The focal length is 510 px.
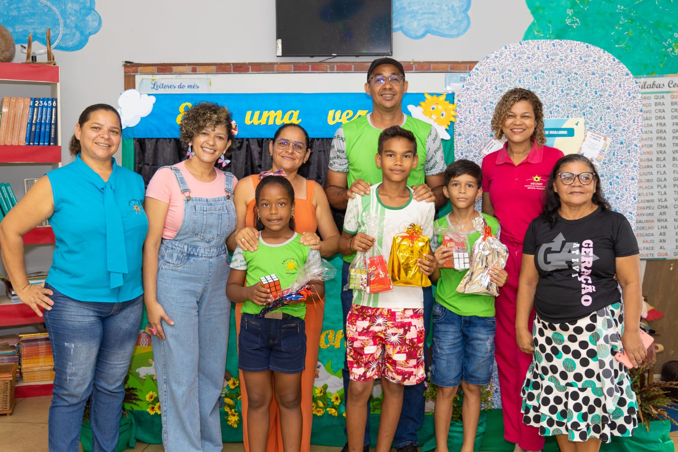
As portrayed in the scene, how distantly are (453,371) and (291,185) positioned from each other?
1.35 metres

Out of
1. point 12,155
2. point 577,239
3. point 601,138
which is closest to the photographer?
point 577,239

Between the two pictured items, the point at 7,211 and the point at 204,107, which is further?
the point at 7,211

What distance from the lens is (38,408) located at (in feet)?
12.9

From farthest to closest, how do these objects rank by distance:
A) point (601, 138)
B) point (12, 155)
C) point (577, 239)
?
point (12, 155) → point (601, 138) → point (577, 239)

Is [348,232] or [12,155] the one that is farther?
[12,155]

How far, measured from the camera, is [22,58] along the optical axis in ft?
15.8

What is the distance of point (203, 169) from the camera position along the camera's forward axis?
280 centimetres

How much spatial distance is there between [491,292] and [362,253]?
2.30ft

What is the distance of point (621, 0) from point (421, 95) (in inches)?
106

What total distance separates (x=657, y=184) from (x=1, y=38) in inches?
224

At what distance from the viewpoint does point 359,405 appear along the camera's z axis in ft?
8.83

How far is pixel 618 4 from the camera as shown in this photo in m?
4.69

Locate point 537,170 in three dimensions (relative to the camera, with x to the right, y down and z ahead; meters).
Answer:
(1.10, -0.31, 2.82)

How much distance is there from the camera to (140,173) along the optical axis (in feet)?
11.5

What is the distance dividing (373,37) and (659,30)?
264 cm

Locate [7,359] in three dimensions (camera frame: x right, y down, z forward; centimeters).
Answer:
(-270, 109, 413)

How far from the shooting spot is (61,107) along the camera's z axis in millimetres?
4754

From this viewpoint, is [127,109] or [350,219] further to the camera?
[127,109]

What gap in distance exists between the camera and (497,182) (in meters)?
2.89

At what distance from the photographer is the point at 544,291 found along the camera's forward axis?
8.43ft

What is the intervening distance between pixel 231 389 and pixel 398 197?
171cm

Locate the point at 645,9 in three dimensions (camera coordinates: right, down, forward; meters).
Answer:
(2.83, -2.00, 4.69)
